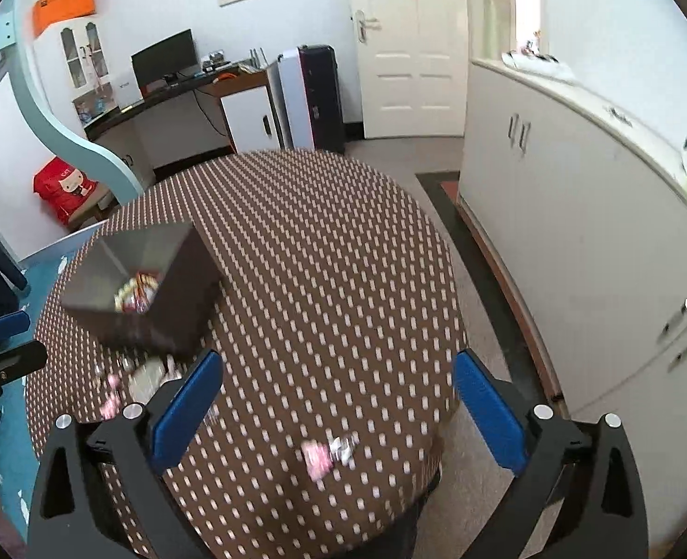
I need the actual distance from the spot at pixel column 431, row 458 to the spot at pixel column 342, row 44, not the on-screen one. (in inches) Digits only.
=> 85.1
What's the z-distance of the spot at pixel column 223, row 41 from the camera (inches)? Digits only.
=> 52.1
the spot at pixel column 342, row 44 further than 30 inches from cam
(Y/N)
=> Y
